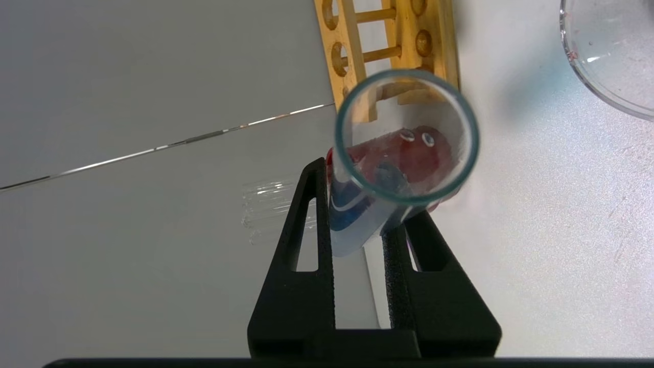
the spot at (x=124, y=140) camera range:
0.358 metres.
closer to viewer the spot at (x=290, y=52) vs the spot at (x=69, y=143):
The spot at (x=69, y=143).
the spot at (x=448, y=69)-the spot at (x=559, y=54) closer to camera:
The spot at (x=559, y=54).
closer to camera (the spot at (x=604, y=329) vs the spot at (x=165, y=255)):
The spot at (x=604, y=329).
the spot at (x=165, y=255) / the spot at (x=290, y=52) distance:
0.295 metres.
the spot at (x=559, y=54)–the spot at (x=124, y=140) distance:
0.391 metres.
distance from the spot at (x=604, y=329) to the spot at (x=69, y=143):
0.478 metres.
